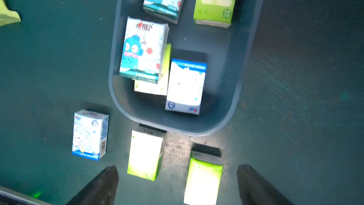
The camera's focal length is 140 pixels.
end effector lateral offset to the teal cartoon pack at (142, 50): Left 4 cm.
the white-and-blue pack at (186, 86) left/right of gripper: Right.
the white-and-blue pack at (186, 86) along-axis offset from the fingertips: 14 cm.
EE-frame vertical error the teal cartoon pack at (142, 50): Up 5 cm.
the teal cartoon pack at (142, 50) camera distance: 19 cm.
